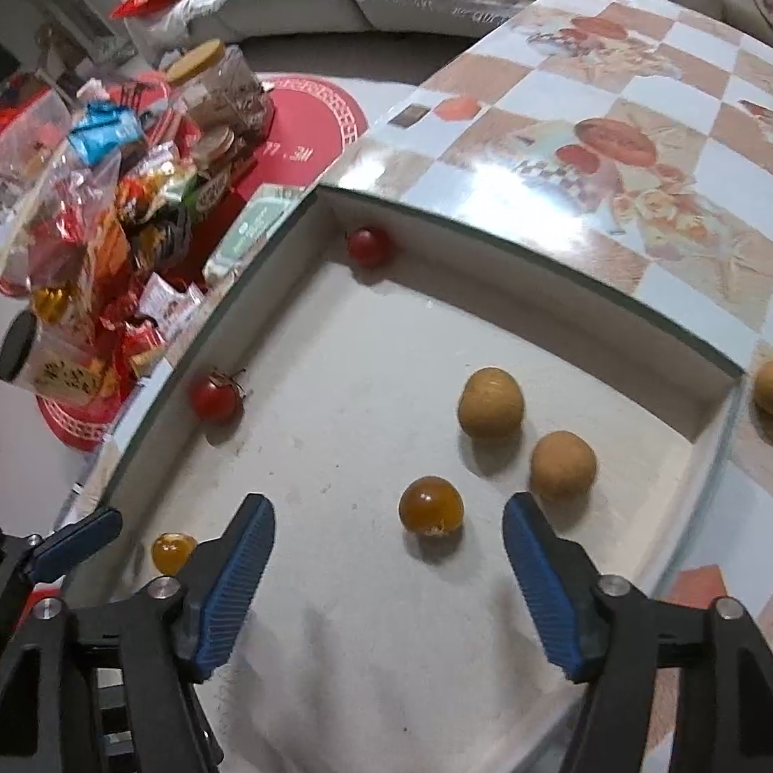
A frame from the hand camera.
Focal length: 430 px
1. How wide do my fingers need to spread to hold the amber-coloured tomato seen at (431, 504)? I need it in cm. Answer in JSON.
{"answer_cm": 2.3}
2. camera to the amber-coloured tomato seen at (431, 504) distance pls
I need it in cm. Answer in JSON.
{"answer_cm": 14.4}
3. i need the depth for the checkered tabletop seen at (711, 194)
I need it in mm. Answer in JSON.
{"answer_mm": 169}
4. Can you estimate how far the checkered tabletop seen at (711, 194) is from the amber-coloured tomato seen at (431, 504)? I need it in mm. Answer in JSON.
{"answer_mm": 224}
